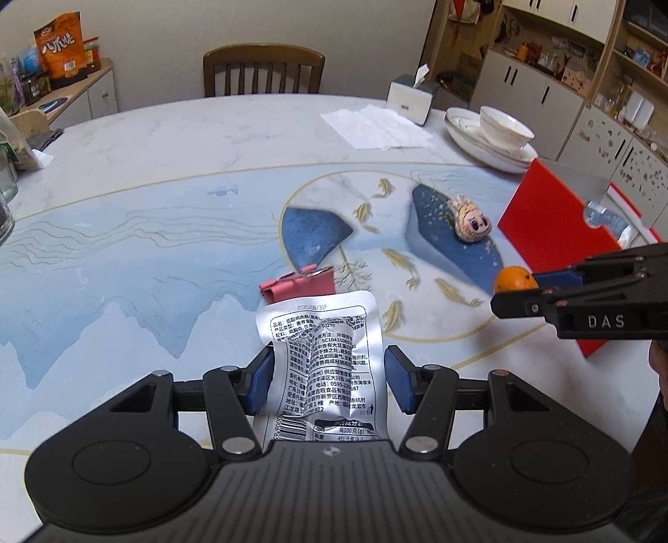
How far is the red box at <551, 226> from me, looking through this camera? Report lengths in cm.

28.2 cm.

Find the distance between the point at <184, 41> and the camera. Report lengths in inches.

31.4 in.

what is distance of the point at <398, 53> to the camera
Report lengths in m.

1.099 m.

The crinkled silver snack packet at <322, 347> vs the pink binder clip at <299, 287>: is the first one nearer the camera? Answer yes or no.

Yes.

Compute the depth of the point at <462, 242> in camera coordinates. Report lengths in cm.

33.0 cm.

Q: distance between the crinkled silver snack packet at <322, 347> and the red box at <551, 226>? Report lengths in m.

0.298 m.

